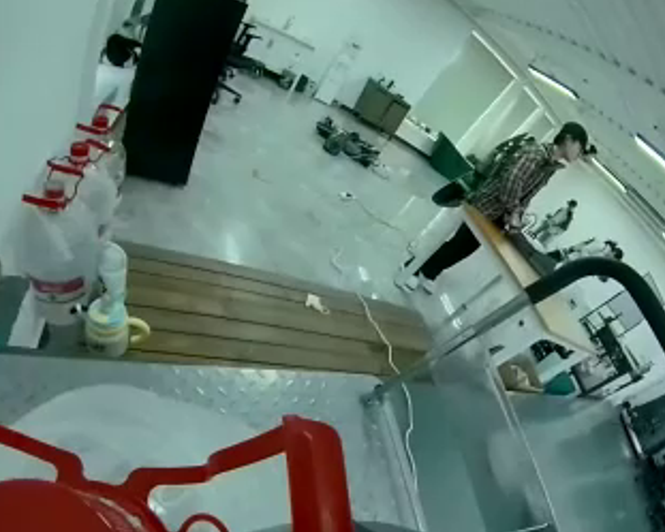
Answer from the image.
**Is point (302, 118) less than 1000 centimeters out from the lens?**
Yes

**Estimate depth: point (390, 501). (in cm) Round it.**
It's roughly 61 centimeters from the lens.

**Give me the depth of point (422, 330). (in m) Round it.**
1.82 meters from the camera.

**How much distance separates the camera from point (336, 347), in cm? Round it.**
134 centimeters, roughly.

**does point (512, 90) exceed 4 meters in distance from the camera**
Yes

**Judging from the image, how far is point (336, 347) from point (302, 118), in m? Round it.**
That's roughly 3.58 meters.

